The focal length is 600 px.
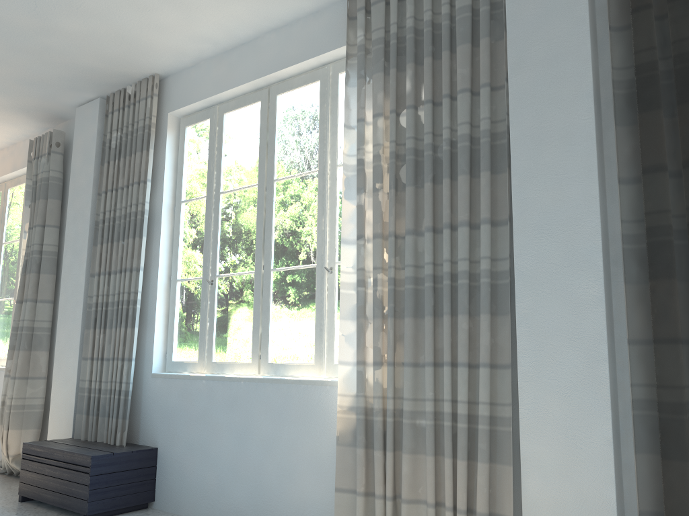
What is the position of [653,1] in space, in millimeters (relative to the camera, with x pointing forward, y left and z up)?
(2551, -1322, 1133)

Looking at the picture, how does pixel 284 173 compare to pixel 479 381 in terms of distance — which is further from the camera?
pixel 284 173

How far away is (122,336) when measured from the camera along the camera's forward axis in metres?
4.41

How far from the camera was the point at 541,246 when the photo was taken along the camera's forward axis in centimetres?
260

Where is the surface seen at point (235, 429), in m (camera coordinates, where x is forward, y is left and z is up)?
(3.74, 0.68, -1.03)

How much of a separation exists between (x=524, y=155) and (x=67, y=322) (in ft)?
12.8

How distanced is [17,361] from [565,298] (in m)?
4.54

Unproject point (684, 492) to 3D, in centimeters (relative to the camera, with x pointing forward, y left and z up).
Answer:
(215, -122, -82)

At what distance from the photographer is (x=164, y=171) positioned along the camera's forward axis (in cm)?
457

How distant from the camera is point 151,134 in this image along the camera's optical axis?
458cm

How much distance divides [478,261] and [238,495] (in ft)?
6.85

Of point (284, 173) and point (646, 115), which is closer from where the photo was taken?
point (646, 115)

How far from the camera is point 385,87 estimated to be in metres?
3.33

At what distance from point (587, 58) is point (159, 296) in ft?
10.7

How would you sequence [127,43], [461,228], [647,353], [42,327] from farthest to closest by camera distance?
1. [42,327]
2. [127,43]
3. [461,228]
4. [647,353]

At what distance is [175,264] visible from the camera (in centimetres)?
450

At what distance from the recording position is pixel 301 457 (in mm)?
3401

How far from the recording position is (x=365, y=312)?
3141 millimetres

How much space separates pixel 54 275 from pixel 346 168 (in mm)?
3224

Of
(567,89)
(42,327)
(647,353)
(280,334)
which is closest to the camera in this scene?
(647,353)

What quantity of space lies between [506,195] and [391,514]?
1628 millimetres

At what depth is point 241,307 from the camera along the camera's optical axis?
4.01m

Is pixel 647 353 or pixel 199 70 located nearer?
pixel 647 353
